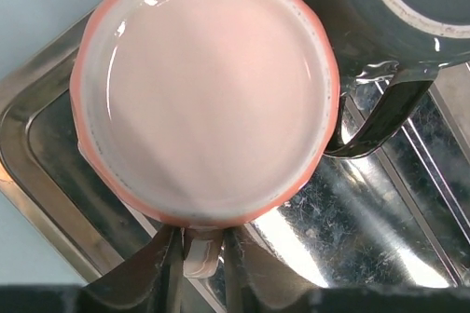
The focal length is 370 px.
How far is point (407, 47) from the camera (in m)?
0.110
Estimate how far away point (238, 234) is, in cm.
11.3
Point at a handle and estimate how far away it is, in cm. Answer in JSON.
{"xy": [400, 97], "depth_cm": 12.6}
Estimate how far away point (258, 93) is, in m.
0.107
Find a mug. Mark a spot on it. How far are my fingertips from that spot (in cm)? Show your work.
Where the fingertips would meet: at (205, 217), depth ≈ 14.9 cm
Mug: at (205, 77), depth ≈ 10.5 cm
Forward = object depth − fingertip depth = 10.5 − 14.9 = -4.4 cm
Right of the fingertips ≈ 0.1 cm
Down from the fingertips ≈ -4.6 cm
Distance = √(forward² + right² + down²) = √((-4.4)² + 0.1² + (-4.6)²) = 6.4 cm
